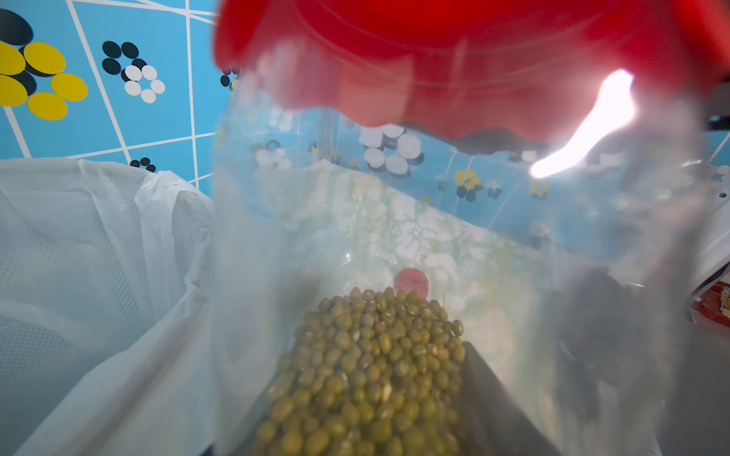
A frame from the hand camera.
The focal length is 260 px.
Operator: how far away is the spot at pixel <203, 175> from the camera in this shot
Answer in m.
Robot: 0.563 meters
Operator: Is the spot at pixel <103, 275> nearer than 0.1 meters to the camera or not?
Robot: No
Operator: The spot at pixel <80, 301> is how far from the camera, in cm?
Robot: 22.0 centimeters
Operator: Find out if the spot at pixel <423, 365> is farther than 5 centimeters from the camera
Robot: Yes
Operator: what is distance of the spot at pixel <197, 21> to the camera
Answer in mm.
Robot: 452 millimeters
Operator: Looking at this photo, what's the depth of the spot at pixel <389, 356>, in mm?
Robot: 56 millimeters
